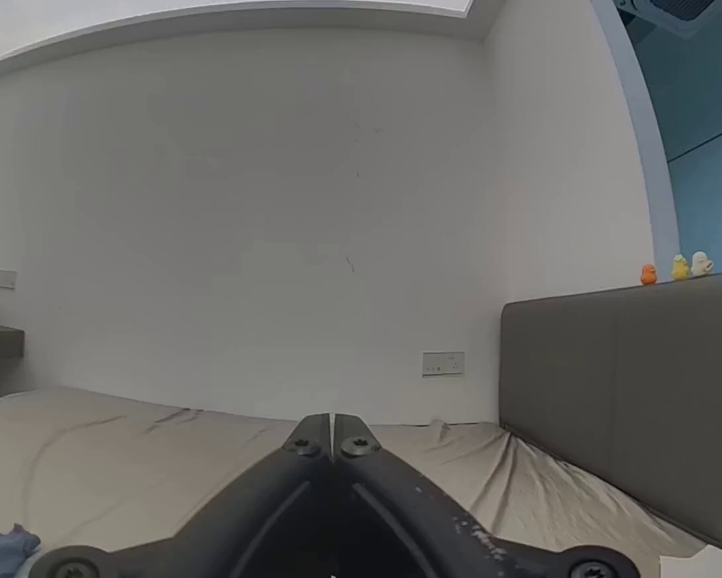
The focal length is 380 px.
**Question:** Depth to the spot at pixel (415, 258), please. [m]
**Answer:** Approximately 1.522 m

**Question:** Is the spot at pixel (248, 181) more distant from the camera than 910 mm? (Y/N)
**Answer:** Y

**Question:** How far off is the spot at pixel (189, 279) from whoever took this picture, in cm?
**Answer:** Approximately 144.9 cm

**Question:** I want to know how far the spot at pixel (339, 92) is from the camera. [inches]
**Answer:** Approximately 61.1 in

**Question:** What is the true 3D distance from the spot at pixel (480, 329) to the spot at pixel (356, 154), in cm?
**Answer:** Approximately 90.7 cm

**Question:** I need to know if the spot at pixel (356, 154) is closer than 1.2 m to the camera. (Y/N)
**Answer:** N

